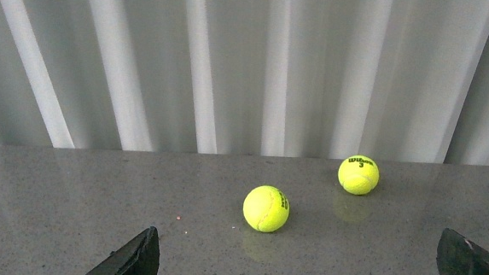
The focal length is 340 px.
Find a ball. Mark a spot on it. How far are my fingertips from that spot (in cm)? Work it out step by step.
Where the fingertips would meet: pixel (293, 242), depth ≈ 10.2 cm
Ball: pixel (265, 203), depth ≈ 48.1 cm
Ahead = object depth - fingertip depth = 48.1 - 10.2 = 37.9 cm
Right of the fingertips ≈ -0.6 cm
Down from the fingertips ≈ 2.5 cm
Distance = √(ahead² + right² + down²) = √(37.9² + (-0.6)² + 2.5²) = 38.0 cm
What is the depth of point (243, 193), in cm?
59.4
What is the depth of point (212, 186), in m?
0.603
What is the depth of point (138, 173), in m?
0.626
